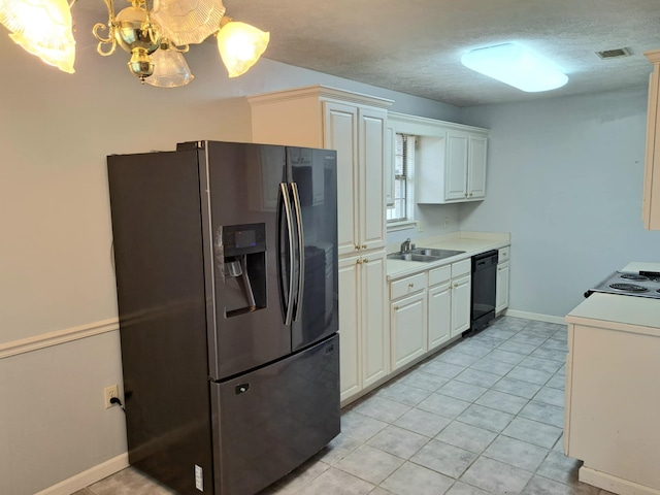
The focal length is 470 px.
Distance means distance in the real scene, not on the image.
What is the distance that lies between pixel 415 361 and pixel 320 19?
2.77 m

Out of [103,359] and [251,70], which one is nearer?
[103,359]

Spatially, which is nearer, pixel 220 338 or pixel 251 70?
pixel 220 338

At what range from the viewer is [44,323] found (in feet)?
7.43

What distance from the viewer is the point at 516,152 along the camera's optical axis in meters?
5.21

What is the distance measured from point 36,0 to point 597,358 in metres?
2.59

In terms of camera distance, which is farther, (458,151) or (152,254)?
(458,151)

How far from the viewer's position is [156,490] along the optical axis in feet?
7.88

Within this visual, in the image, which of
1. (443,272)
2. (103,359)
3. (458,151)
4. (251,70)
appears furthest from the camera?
(458,151)

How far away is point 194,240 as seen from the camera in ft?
6.75

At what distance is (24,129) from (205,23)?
4.54 feet

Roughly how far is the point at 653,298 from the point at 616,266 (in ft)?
7.60

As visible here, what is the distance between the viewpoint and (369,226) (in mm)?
3197

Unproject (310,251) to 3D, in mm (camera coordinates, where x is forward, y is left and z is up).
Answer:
(2496, 100, -19)

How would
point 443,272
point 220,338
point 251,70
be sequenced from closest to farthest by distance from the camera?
point 220,338 < point 251,70 < point 443,272

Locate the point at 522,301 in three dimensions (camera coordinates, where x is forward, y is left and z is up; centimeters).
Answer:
(535, -217, -61)

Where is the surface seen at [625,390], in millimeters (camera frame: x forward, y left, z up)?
(2279, -1421, -687)

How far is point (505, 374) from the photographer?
12.5 ft

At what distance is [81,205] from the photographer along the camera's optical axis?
7.73ft

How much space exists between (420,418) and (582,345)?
1.19m

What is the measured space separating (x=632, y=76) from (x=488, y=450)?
128 inches

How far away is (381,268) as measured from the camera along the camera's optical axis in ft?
10.9

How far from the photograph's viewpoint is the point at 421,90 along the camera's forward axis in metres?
4.39
